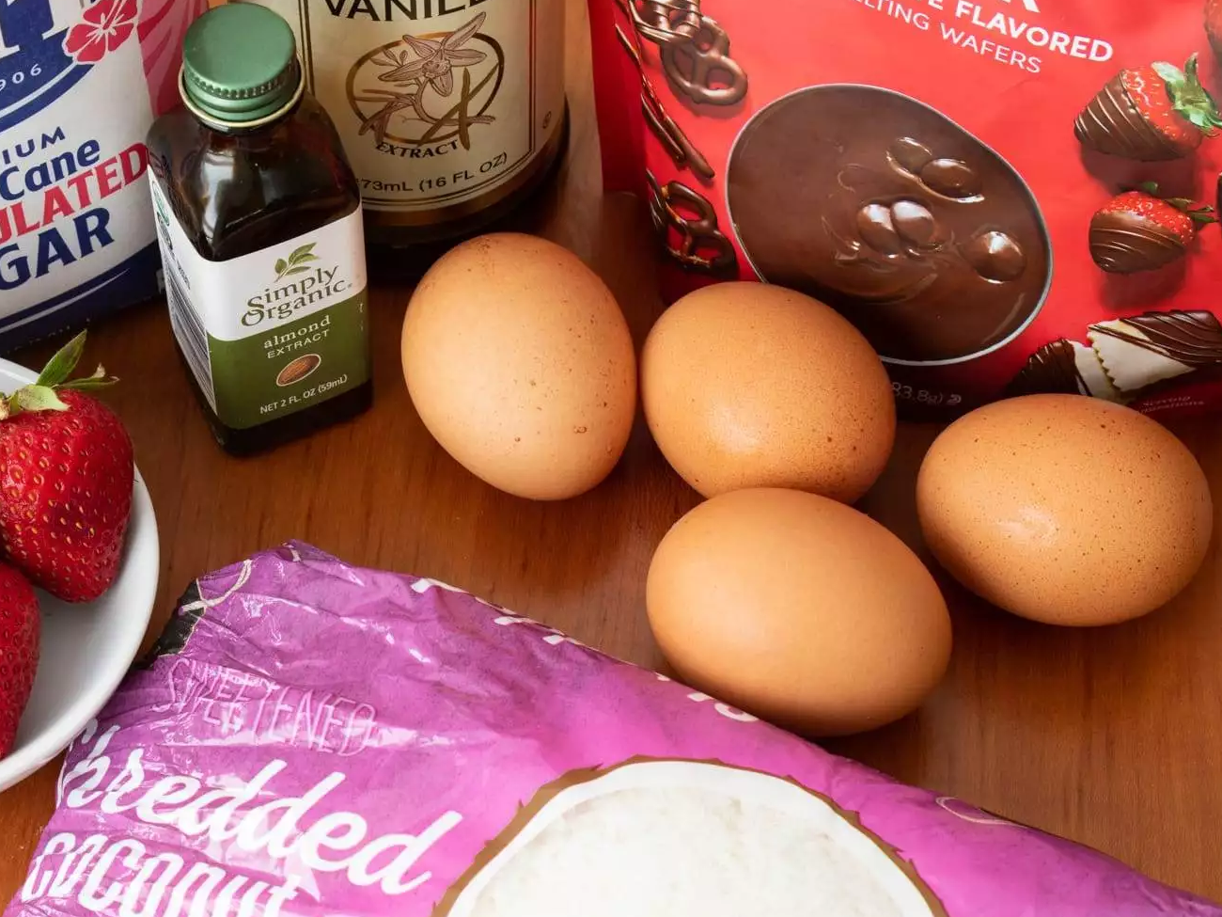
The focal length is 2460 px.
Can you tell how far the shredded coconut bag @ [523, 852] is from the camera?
17.6 inches

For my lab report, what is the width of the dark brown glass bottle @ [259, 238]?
1.6 inches

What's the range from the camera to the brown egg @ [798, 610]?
18.3 inches

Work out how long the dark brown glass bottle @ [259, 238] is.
3.5 inches

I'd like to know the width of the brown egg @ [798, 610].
1.7 inches

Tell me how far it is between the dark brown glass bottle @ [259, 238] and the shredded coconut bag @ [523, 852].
5.3 inches

